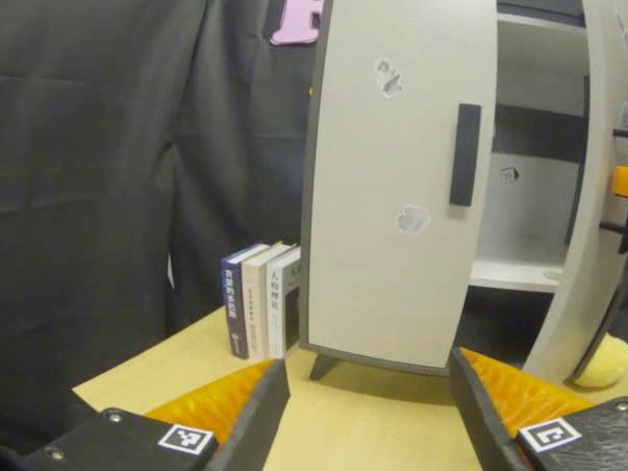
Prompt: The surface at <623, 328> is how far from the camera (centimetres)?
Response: 62.5 centimetres.

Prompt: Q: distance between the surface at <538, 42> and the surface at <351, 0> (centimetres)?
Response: 33.0 centimetres.

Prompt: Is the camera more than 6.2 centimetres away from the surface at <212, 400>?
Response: Yep.

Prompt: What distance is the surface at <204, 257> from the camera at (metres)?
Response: 1.190 metres.

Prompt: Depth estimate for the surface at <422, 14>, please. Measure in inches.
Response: 14.1 inches.

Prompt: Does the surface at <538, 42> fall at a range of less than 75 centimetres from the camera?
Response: Yep.

